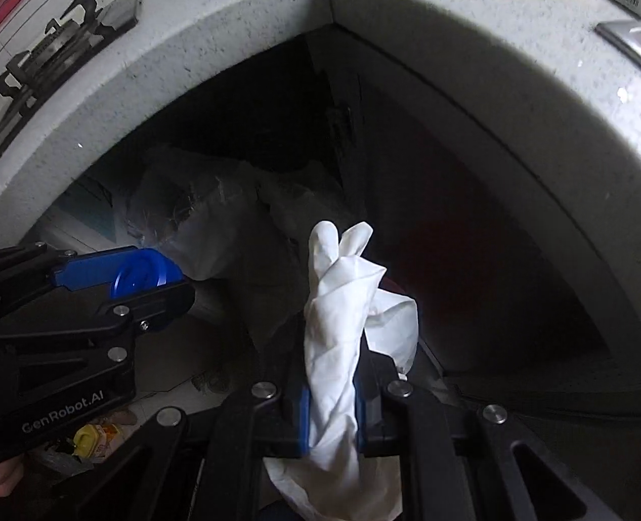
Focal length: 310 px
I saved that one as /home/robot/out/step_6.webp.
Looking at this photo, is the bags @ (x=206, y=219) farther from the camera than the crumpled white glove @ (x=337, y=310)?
yes
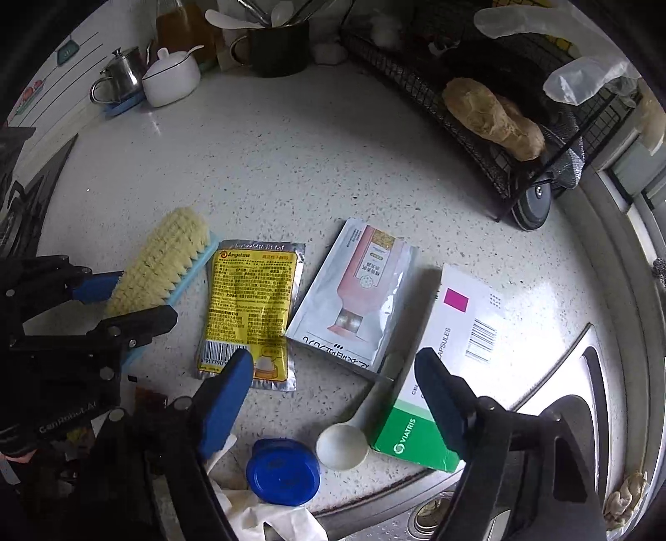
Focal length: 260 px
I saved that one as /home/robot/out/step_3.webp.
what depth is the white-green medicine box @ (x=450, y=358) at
It's roughly 0.134 meters from the lens.
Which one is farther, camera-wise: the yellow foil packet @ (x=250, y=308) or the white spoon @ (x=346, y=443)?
the yellow foil packet
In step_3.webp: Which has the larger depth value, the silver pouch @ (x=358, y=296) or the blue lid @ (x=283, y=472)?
Probably the silver pouch.
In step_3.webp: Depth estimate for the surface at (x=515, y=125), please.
Around 0.136 meters.
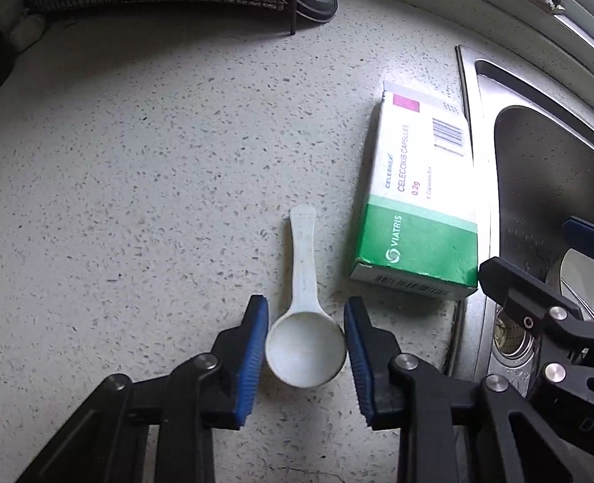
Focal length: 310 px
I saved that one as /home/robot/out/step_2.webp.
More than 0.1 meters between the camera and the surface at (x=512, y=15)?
yes
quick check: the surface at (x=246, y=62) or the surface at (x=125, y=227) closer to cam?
Pretty sure it's the surface at (x=125, y=227).
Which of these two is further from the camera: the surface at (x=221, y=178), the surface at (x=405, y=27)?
The surface at (x=405, y=27) is further away.
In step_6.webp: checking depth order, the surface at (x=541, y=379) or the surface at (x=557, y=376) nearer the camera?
Going with the surface at (x=557, y=376).
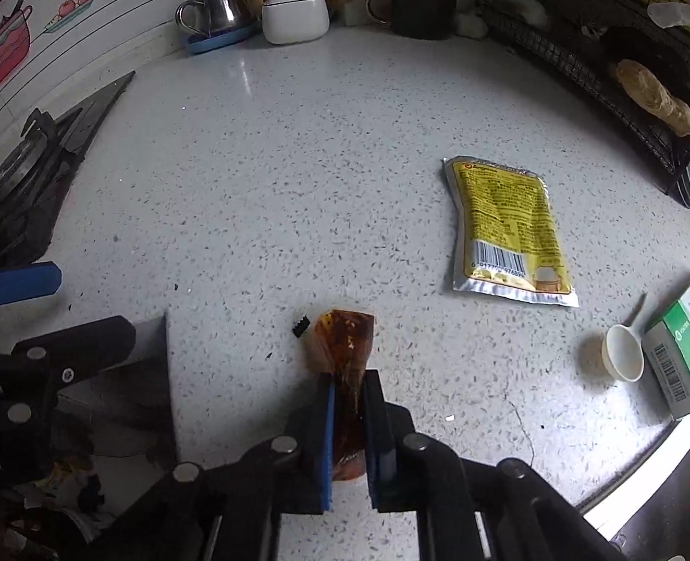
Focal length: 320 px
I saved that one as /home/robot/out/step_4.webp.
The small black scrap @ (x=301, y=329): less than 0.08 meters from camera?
no
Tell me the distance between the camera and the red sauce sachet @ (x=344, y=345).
It's roughly 0.117 meters from the lens.
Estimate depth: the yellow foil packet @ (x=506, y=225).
I'd estimate 0.156 meters.
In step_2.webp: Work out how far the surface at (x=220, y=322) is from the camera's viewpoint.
The surface at (x=220, y=322) sits about 0.131 meters away.
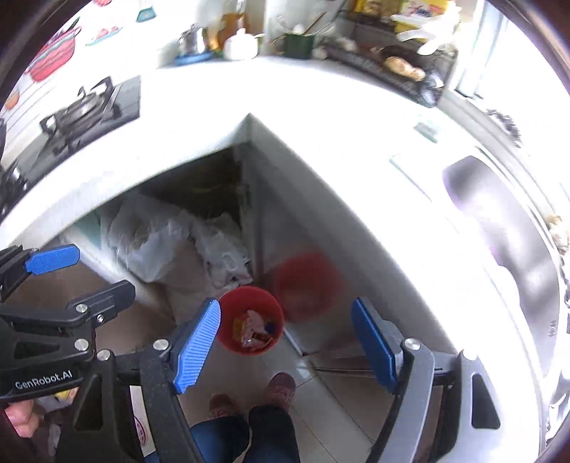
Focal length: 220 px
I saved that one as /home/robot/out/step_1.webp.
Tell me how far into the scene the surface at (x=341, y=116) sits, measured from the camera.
Estimated at 0.254 meters.
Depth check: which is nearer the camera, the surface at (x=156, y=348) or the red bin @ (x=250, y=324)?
Closer: the surface at (x=156, y=348)
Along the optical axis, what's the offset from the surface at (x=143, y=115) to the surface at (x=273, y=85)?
By about 0.077 meters.
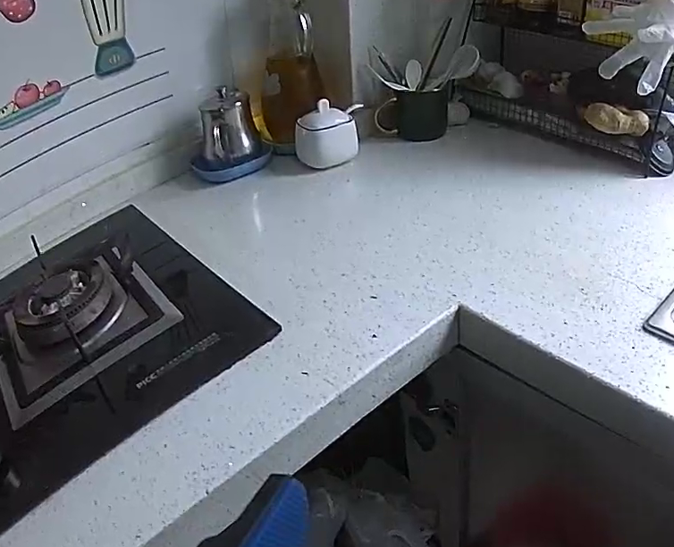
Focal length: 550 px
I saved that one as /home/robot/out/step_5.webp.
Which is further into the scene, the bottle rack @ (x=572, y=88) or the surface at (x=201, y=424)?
The bottle rack @ (x=572, y=88) sits farther back.
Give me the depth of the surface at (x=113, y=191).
0.812 meters or so.
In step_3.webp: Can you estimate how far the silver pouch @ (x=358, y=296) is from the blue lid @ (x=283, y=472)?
Roughly 0.122 meters.
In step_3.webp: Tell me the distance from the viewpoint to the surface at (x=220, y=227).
0.184 meters or so.
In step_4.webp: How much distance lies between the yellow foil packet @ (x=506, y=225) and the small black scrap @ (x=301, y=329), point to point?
The distance is about 0.120 meters.
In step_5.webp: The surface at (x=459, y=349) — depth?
The camera is 0.541 meters from the surface at (x=459, y=349).
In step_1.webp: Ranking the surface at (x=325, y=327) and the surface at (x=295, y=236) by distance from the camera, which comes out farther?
The more distant is the surface at (x=325, y=327).
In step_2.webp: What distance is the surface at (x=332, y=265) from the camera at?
0.144 meters.
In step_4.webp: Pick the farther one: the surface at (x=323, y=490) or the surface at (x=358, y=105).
The surface at (x=358, y=105), I'd say.
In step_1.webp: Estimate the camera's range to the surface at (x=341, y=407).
Roughly 0.672 meters from the viewpoint.
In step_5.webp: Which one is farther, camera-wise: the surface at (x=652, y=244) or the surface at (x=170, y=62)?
The surface at (x=170, y=62) is the more distant one.
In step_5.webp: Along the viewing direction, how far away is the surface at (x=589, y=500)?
I'd say 0.506 meters.
